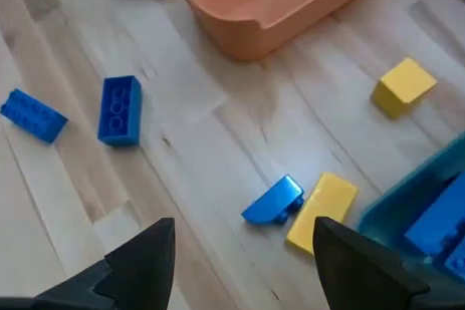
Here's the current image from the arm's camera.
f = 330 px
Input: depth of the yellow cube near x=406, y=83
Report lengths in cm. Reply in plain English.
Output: The yellow cube near x=406, y=83 has a depth from the camera of 25.2 cm.
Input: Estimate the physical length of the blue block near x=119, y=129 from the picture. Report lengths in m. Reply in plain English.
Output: Lengthwise, the blue block near x=119, y=129 comes in at around 0.069 m.
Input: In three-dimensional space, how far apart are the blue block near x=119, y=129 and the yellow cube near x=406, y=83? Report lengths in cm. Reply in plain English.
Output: distance from the blue block near x=119, y=129 to the yellow cube near x=406, y=83 is roughly 24.7 cm
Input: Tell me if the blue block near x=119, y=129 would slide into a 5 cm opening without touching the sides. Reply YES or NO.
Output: YES.
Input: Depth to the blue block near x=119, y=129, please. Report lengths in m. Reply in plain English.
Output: The blue block near x=119, y=129 lies at roughly 0.305 m from the camera.
